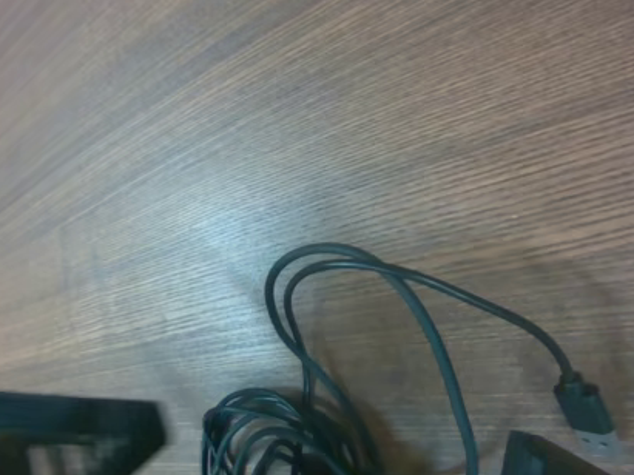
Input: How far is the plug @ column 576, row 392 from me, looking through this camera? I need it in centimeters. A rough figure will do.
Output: Roughly 17 centimeters from the viewpoint.
